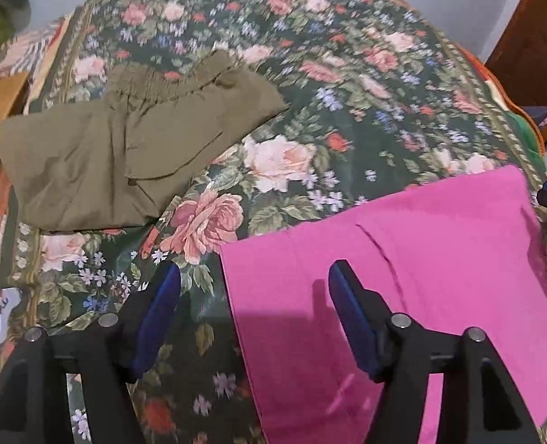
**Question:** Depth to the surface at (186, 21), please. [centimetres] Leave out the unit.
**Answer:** 35.9

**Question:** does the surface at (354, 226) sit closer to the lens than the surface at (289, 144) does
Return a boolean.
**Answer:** True

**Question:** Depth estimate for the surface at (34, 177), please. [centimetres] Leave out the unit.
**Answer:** 21.0

